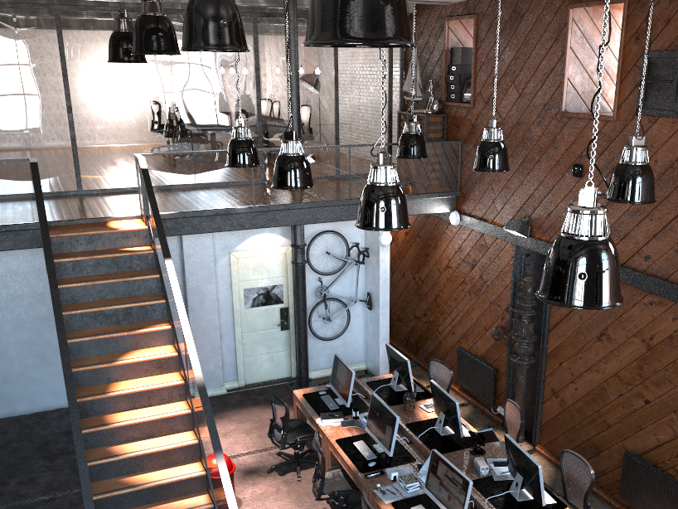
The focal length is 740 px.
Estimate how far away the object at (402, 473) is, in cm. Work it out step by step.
Edges: (386, 474), (413, 469)
True size: about 30.7 cm
Size in the image = sqrt((413 - 386)^2 + (474 - 469)^2) = 27 px
Depth = focal length * true size / size in the image = 740 * 30.7 / 27 = 841.4 cm
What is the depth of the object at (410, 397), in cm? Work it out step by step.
Edges: (414, 385), (412, 409)
True size: about 31.7 cm
Size in the image = sqrt((414 - 412)^2 + (409 - 385)^2) = 24 px
Depth = focal length * true size / size in the image = 740 * 31.7 / 24 = 977.4 cm
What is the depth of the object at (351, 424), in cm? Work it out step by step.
Edges: (341, 422), (366, 425)
True size: about 30.8 cm
Size in the image = sqrt((366 - 341)^2 + (425 - 422)^2) = 25 px
Depth = focal length * true size / size in the image = 740 * 30.8 / 25 = 911.7 cm
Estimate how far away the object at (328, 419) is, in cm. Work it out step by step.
Edges: (316, 419), (343, 417)
True size: about 34.4 cm
Size in the image = sqrt((343 - 316)^2 + (419 - 417)^2) = 27 px
Depth = focal length * true size / size in the image = 740 * 34.4 / 27 = 942.8 cm
